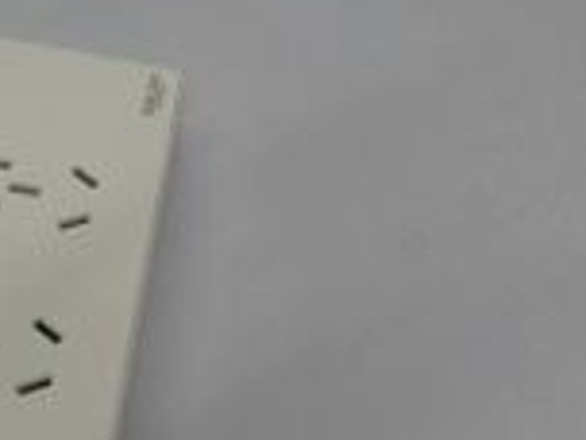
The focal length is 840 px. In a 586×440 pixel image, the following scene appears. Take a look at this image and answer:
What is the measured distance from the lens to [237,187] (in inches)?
9.81

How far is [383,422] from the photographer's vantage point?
22.0cm

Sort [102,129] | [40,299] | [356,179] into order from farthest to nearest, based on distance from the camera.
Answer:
[356,179] → [102,129] → [40,299]

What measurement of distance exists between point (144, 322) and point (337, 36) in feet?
0.409

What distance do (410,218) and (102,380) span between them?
4.35 inches

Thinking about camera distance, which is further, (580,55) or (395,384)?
(580,55)

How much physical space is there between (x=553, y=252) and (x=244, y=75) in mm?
111

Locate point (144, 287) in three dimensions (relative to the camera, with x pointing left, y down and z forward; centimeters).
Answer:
(3.7, 1.7, 20.5)

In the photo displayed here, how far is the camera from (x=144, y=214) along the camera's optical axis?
0.697 ft

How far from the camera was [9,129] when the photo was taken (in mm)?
218

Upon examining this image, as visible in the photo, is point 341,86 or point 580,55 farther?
point 580,55

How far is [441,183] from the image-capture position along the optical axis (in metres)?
0.265

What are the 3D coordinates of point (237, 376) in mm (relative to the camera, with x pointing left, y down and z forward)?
(15, 41, 218)

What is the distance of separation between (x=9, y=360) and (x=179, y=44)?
0.129 meters

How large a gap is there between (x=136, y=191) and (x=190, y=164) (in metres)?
0.037

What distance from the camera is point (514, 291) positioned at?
0.819ft

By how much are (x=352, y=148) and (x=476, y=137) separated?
0.139ft

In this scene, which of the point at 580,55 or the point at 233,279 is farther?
the point at 580,55

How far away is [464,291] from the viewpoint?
246 millimetres

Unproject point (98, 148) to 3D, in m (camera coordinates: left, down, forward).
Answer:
(0.052, -0.019, 0.220)

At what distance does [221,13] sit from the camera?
286mm

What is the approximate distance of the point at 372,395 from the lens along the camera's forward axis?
22.3cm

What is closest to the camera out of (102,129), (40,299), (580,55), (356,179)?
(40,299)
